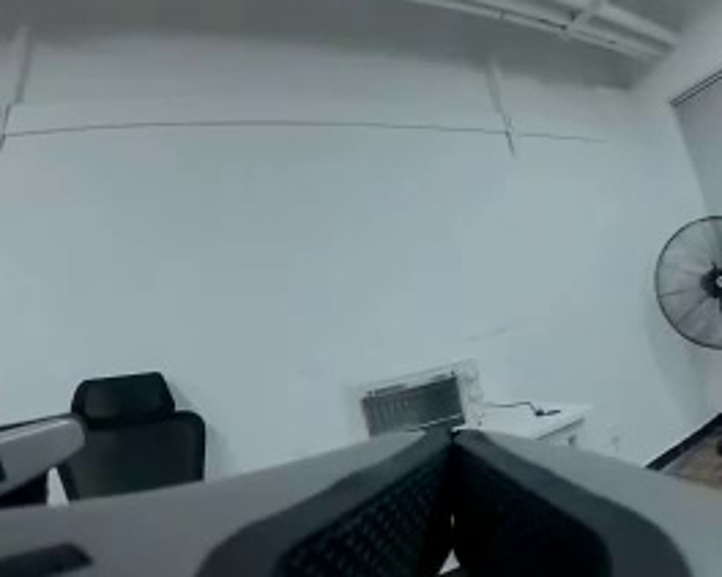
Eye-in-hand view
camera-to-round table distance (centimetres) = Not found.
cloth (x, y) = Not in this picture.
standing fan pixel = 715,280
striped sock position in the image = Striped sock not visible.
